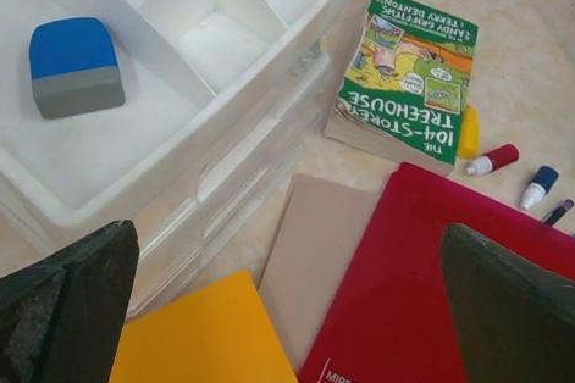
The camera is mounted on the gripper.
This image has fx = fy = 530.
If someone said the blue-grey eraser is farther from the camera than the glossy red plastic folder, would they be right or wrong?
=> Wrong
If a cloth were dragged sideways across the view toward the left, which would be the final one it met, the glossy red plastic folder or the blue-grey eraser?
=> The blue-grey eraser
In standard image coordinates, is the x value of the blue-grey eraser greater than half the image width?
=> No
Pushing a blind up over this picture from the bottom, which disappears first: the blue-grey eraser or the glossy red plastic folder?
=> The glossy red plastic folder
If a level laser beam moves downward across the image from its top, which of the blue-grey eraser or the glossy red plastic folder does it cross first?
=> The blue-grey eraser
